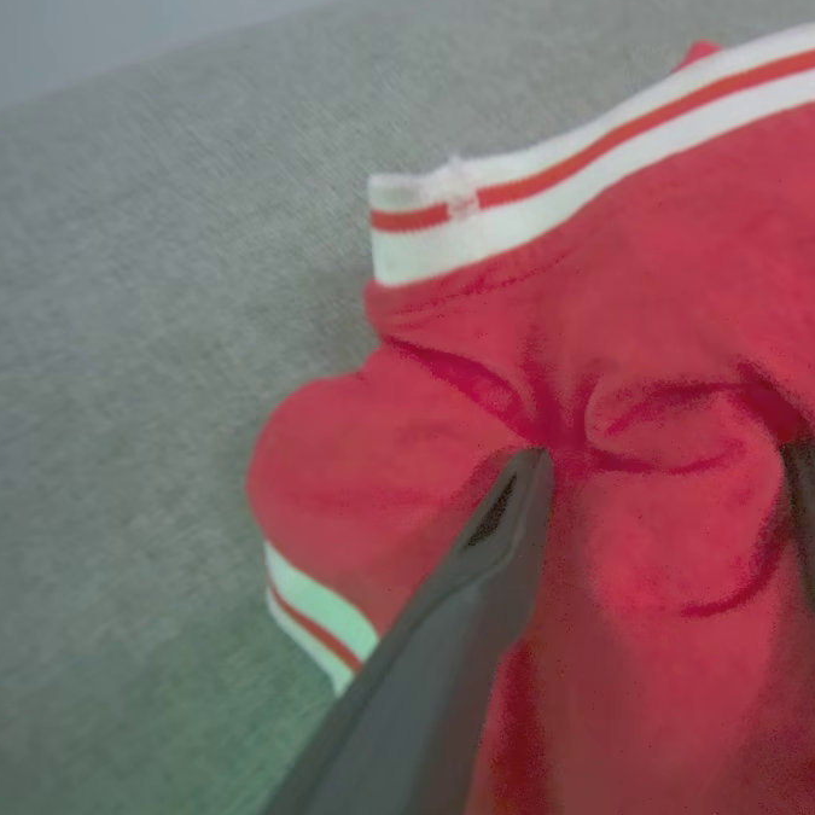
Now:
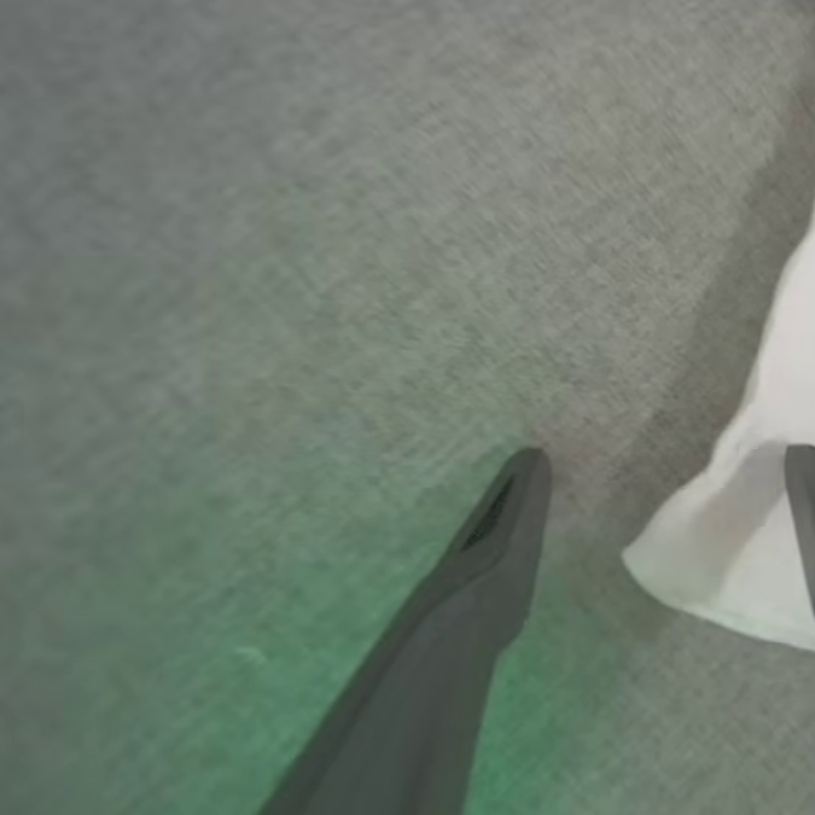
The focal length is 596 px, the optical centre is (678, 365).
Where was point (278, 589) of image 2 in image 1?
out of view
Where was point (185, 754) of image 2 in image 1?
out of view
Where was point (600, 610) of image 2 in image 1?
out of view
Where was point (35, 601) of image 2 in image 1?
out of view
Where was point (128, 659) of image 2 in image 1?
out of view
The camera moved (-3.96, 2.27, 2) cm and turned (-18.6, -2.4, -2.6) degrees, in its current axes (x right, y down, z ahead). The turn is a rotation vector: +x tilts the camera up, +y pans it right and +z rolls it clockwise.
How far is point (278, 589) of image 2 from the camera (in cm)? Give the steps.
In image 1: out of view, so can't triangulate
Depth ≈ 10.0 cm
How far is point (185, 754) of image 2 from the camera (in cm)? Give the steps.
In image 1: out of view, so can't triangulate
Depth ≈ 9.4 cm
